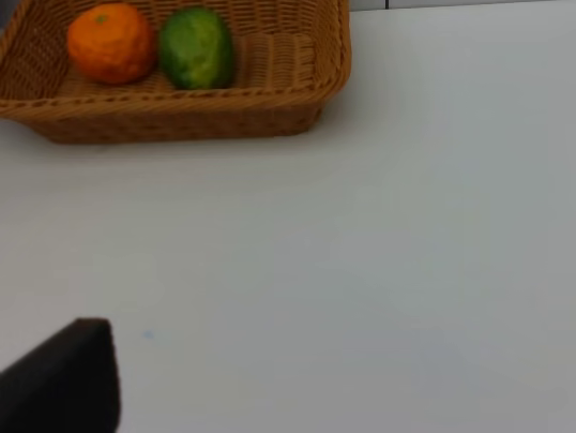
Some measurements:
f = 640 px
Q1. You're trying to reach the tan basket at [214, 117]. Move left or right?
A1. Left

Q2. Question for the scene: gripper goes 0.5 m ahead in its facing direction — is the tan basket at [214, 117] still beyond it? True or false?
A2. False

